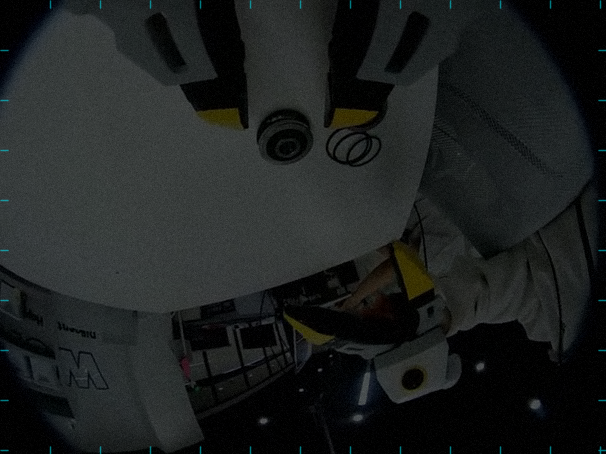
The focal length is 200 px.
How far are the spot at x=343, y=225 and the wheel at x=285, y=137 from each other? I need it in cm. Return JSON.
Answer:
{"estimate_cm": 24.5}
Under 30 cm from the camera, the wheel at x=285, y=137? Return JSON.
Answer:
{"estimate": true}
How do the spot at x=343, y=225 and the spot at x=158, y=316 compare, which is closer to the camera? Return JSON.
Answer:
{"estimate": "spot at x=343, y=225"}
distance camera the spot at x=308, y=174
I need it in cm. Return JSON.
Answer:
{"estimate_cm": 20.5}
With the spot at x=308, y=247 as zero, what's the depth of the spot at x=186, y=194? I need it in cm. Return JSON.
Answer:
{"estimate_cm": -22.1}
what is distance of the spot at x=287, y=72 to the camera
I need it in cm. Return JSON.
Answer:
{"estimate_cm": 10.4}
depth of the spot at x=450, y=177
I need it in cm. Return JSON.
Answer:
{"estimate_cm": 23.6}
